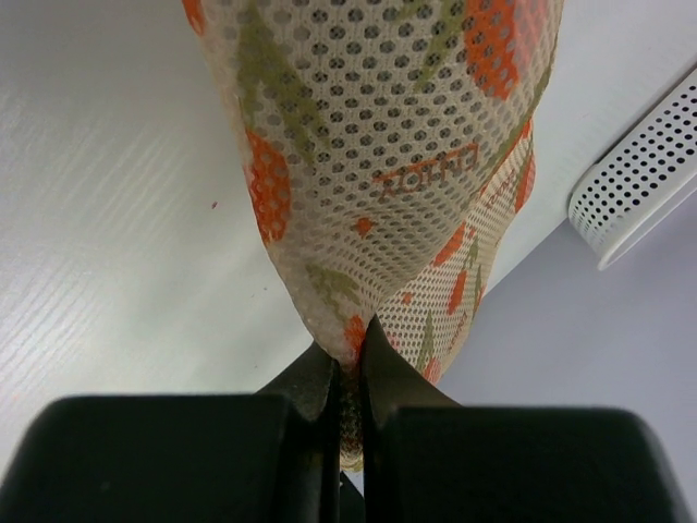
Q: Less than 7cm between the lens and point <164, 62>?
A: No
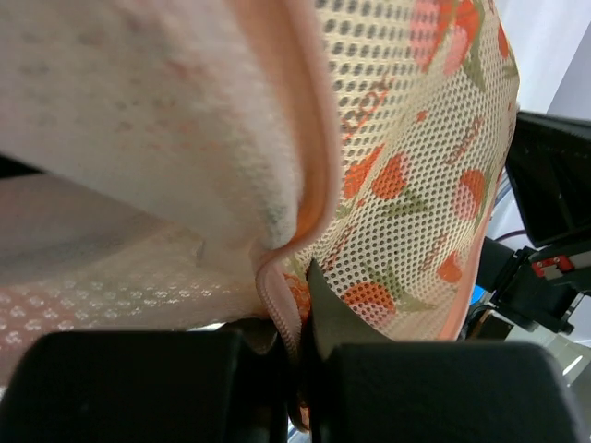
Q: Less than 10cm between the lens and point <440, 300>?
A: No
